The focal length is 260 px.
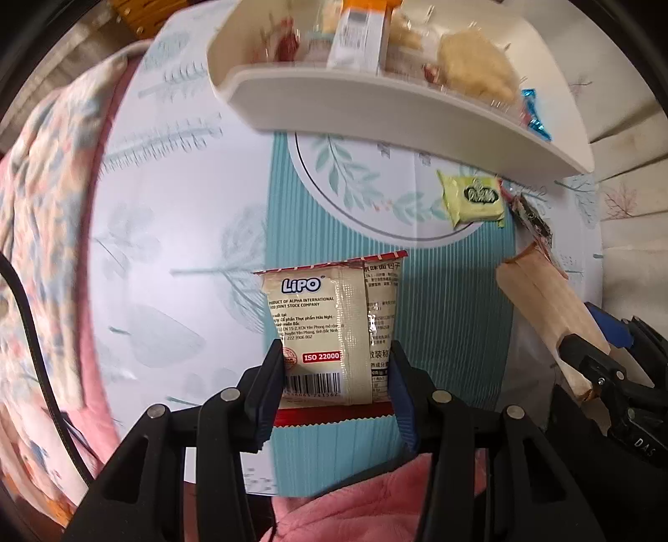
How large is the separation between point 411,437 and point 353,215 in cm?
16.4

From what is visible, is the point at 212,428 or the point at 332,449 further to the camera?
the point at 332,449

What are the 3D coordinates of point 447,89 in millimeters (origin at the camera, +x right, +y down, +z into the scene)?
(82, -138, 131)

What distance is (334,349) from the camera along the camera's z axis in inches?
4.13

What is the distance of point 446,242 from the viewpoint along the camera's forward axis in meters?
0.201

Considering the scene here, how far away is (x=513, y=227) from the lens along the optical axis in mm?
206

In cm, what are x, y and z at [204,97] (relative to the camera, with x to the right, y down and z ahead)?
(-12.7, -18.5, 18.2)

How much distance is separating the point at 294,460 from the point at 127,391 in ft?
0.606

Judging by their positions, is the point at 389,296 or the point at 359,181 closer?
the point at 389,296

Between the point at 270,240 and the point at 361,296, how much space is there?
0.112m

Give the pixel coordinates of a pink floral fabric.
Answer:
[37, 208]

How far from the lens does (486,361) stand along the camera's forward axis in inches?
8.18

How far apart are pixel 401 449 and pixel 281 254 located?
0.210 metres

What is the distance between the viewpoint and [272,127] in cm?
18.7

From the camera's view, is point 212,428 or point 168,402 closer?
point 212,428

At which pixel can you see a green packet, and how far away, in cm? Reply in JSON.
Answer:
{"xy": [474, 198], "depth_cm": 18.8}

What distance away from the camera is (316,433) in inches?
7.80

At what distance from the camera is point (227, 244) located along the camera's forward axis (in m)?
0.190

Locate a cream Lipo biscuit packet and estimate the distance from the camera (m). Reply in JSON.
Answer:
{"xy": [330, 333], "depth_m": 0.105}

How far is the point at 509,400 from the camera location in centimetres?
21.2
